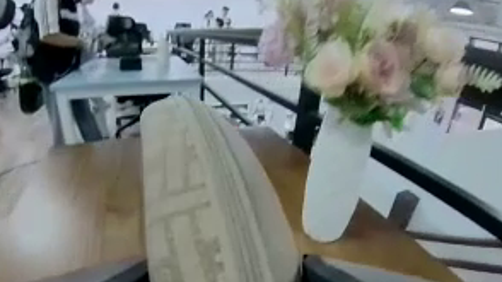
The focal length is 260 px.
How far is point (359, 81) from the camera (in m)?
0.197
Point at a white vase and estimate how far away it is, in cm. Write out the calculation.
Pixel: (338, 173)
Edges: (309, 168), (362, 181)
Apparent size = sqrt((362 - 309)^2 + (181 - 168)^2) = 55 px
Actual size ≈ 6.9 cm
Distance = focal length * actual size / apparent size = 260 * 6.9 / 55 = 32.6 cm
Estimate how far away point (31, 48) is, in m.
1.318
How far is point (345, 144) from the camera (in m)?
0.284
